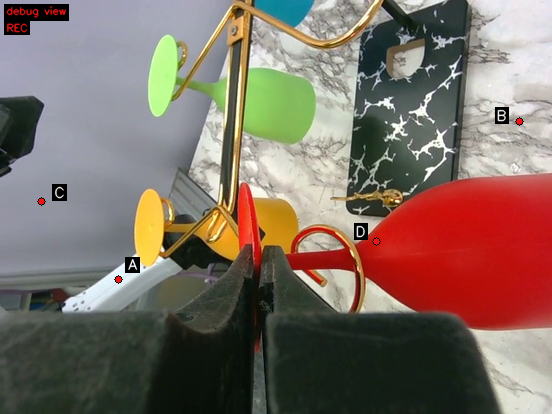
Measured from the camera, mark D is 0.159 metres away.
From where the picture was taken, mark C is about 0.693 metres away.
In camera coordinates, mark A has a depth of 0.556 metres.
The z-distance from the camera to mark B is 0.353 metres.
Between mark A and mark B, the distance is 0.593 metres.
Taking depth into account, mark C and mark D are 0.755 metres apart.
